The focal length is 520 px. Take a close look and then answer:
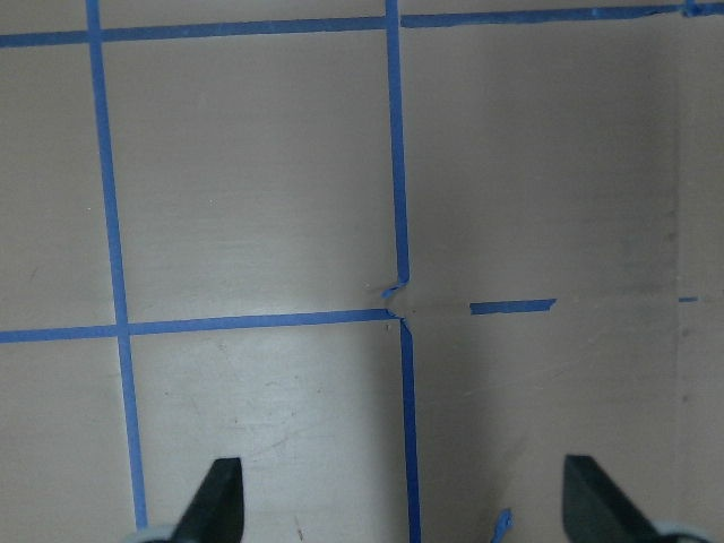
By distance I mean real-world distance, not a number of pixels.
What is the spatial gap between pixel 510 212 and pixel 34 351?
42.6cm

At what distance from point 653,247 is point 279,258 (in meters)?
0.323

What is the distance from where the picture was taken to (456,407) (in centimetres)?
46.3

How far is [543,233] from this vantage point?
0.451 metres

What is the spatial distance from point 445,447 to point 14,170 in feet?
1.435

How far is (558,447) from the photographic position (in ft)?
1.537

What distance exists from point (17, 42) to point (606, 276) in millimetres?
531

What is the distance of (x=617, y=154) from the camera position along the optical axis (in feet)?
1.461

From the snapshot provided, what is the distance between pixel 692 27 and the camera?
436 millimetres

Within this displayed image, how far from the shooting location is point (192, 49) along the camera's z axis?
429 mm

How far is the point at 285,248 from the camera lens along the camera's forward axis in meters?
0.446

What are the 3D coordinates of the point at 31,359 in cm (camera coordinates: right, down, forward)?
(-28.9, 7.6, 44.9)

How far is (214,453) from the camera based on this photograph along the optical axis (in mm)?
462

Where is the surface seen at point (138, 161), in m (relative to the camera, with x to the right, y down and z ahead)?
(-0.191, -0.092, 0.437)

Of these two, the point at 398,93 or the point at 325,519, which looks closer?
the point at 398,93

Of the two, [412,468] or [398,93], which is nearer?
[398,93]
